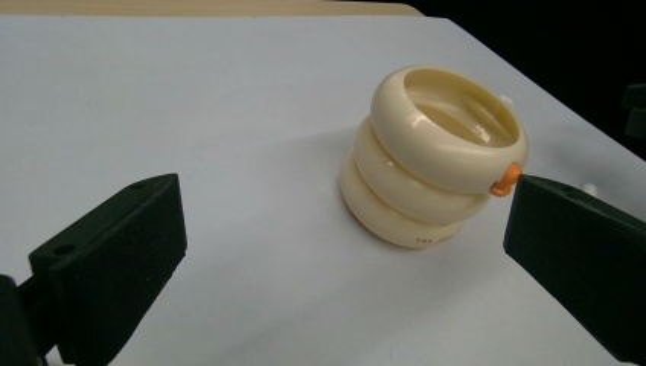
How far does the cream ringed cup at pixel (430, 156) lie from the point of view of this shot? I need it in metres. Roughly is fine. 0.18 metres.
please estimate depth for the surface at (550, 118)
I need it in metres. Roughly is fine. 0.46 metres.
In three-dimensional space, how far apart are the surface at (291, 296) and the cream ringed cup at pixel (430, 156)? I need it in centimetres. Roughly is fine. 12 centimetres.
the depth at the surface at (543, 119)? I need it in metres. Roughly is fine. 0.45 metres.
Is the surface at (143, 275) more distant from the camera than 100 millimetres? No.
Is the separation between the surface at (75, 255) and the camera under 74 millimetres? Yes.
